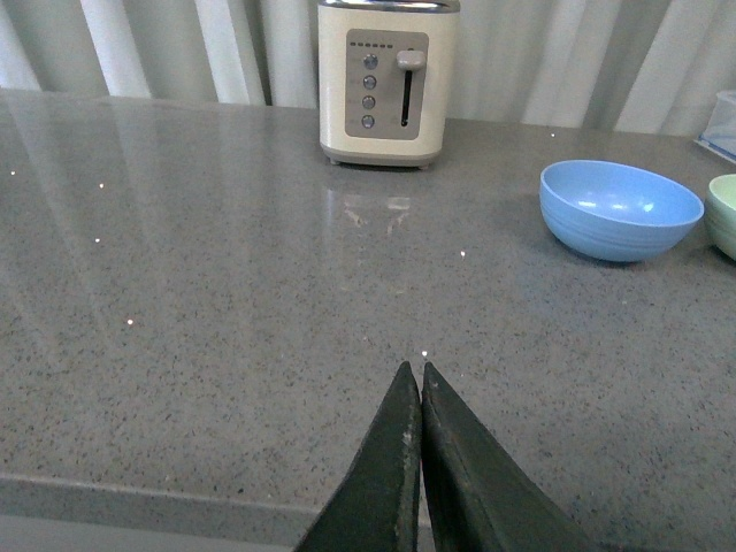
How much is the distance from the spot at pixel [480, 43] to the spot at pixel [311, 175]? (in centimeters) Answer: 36.4 cm.
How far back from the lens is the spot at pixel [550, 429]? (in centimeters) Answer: 25.7 cm.
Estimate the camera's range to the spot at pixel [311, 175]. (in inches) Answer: 21.2 in.
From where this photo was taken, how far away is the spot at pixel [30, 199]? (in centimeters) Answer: 45.6 cm.
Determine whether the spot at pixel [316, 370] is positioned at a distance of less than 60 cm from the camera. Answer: Yep.
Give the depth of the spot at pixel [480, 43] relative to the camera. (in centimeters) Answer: 68.6 cm.
